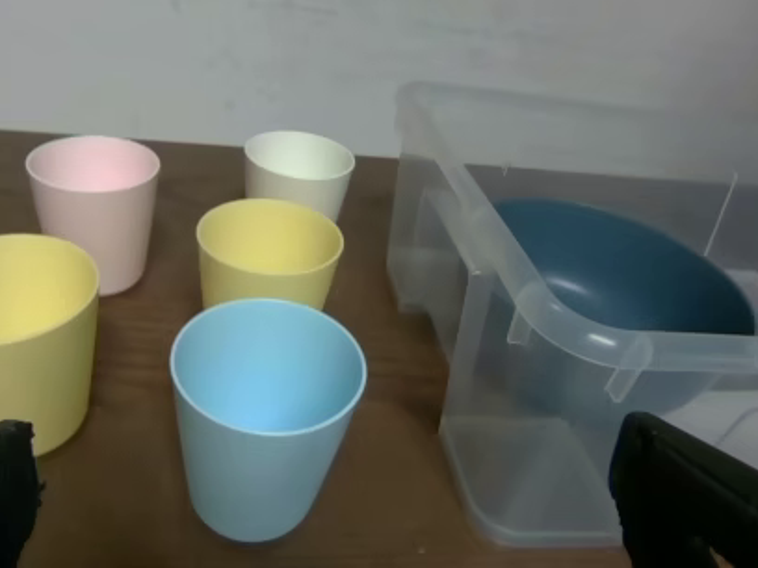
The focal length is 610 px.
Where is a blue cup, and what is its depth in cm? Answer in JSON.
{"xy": [268, 362], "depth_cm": 27.6}
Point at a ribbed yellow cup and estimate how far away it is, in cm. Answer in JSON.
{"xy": [0, 297], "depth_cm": 29.2}
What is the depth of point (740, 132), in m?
0.445
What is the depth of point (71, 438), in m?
0.290
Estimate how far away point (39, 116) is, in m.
0.570
